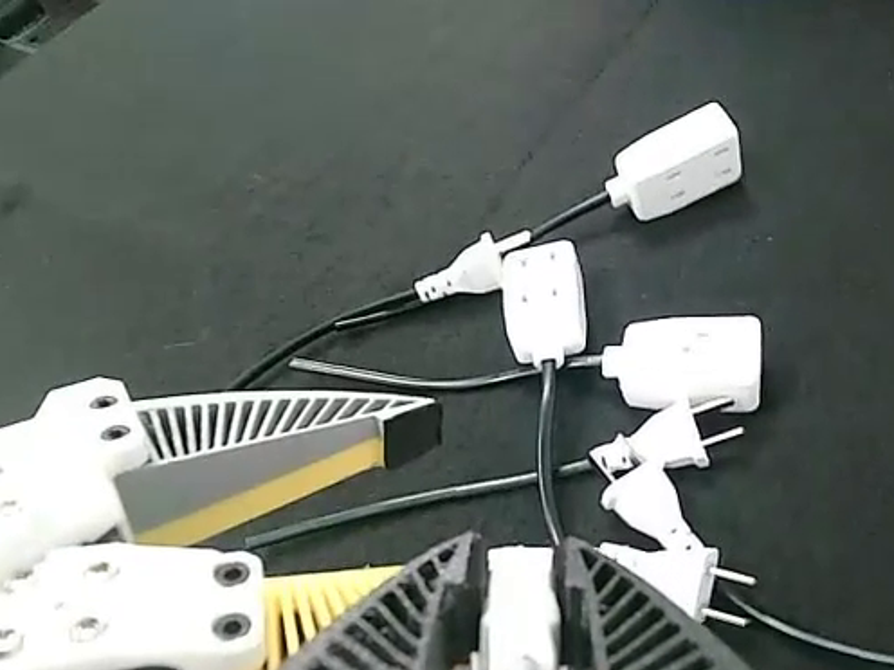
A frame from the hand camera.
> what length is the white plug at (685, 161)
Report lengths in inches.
~2.1 in
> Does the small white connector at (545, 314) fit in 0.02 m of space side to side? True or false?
False
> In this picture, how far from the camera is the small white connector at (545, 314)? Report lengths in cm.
~30.0 cm
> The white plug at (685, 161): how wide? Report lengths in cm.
~3.2 cm
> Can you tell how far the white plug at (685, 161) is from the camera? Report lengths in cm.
~31.6 cm
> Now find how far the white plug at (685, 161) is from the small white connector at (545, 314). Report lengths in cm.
~8.3 cm
